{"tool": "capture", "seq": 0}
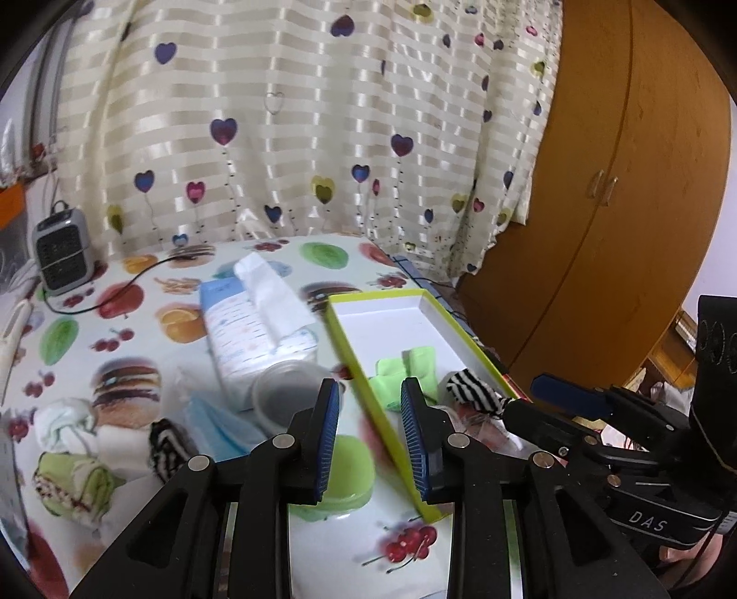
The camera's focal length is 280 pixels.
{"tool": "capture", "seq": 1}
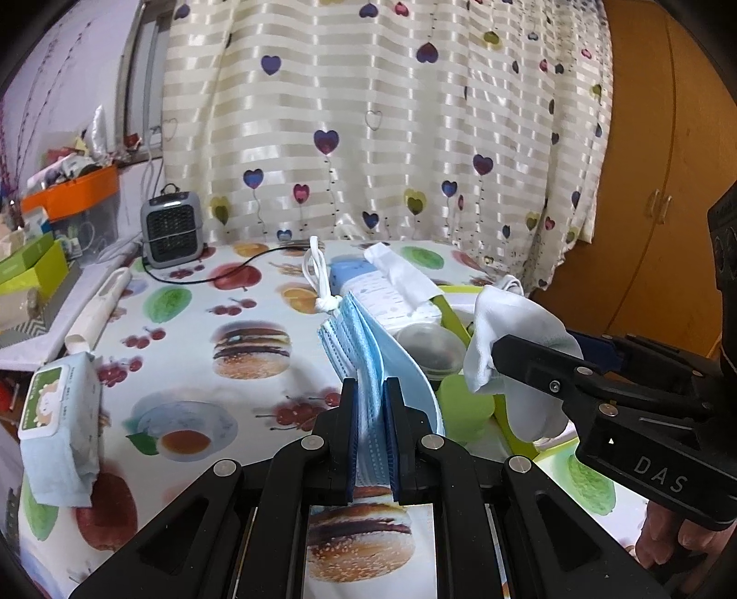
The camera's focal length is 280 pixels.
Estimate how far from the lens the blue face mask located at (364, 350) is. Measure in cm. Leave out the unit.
11.5
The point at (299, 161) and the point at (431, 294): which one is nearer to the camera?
point at (431, 294)
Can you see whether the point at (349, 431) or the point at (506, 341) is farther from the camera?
point at (506, 341)
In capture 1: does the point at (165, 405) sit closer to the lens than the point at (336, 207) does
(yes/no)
yes
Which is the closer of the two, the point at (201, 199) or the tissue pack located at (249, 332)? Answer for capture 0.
tissue pack located at (249, 332)
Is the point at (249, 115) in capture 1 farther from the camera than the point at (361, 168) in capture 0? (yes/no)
no
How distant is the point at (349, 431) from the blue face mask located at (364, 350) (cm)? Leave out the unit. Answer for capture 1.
3.8
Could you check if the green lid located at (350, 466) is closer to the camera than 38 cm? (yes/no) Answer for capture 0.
yes
